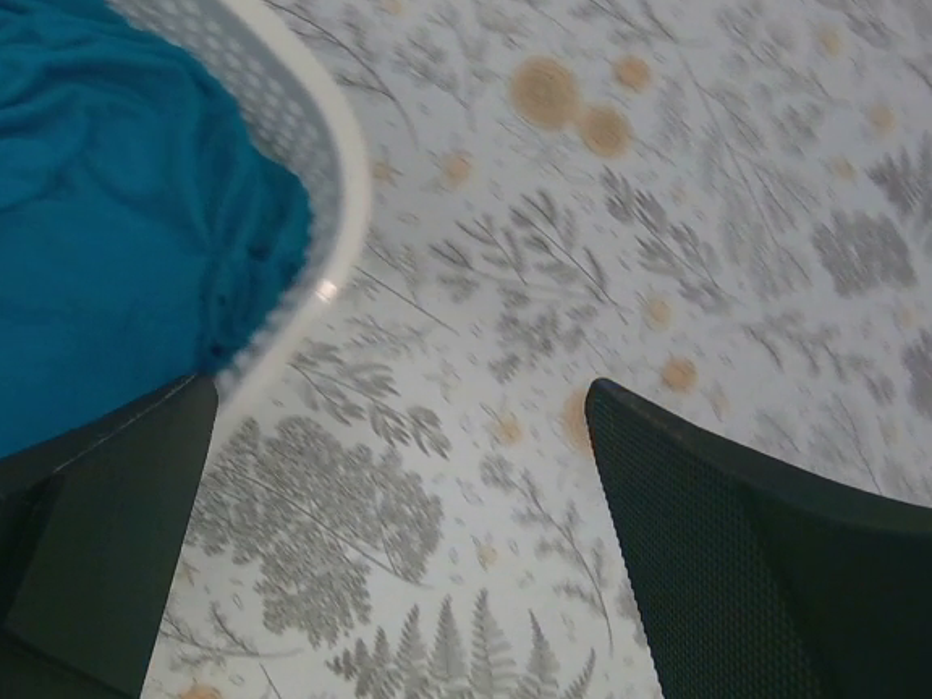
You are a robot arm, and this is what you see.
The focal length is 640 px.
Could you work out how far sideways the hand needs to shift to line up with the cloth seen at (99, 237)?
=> Best guess: 13.6 centimeters to the left.
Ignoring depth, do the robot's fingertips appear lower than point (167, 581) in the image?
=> No.
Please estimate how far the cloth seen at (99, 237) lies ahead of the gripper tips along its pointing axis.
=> 12.8 centimeters from the fingertips.
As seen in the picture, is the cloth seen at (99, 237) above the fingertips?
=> Yes.
